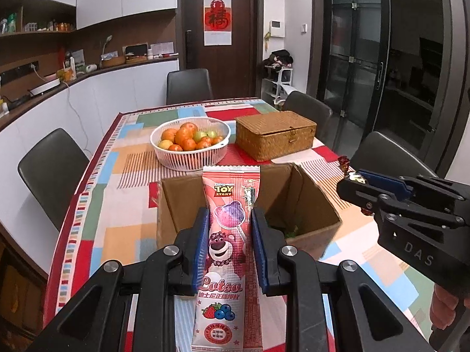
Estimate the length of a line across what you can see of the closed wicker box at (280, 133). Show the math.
True span ~ 29.3 cm
Endpoints: (235, 142), (317, 127)
Apparent span = sqrt((317 - 235)**2 + (142 - 127)**2) = 83 px
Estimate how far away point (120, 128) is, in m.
0.86
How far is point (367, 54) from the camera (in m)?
1.13
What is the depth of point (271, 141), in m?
0.59
